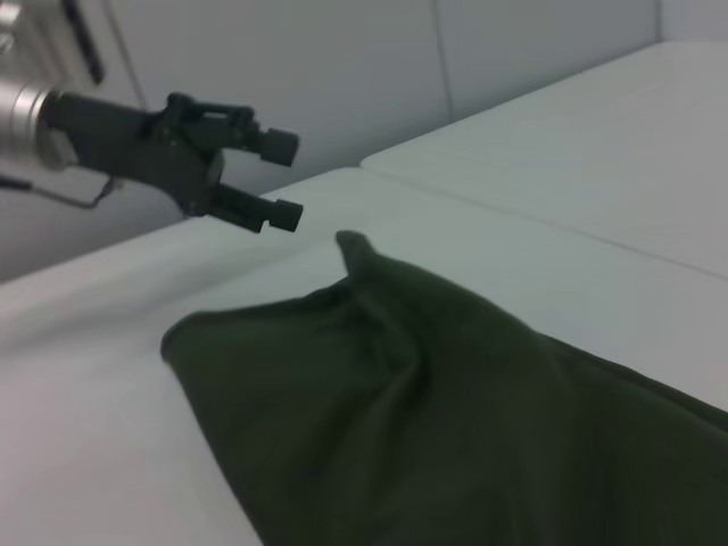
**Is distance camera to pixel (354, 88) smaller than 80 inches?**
Yes.

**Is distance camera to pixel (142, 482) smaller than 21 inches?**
Yes.

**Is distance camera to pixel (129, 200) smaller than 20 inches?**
No.

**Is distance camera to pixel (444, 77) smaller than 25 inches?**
No.

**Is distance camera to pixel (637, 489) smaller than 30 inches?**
Yes.

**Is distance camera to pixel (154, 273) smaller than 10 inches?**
No.

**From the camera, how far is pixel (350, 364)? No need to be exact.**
17 inches.

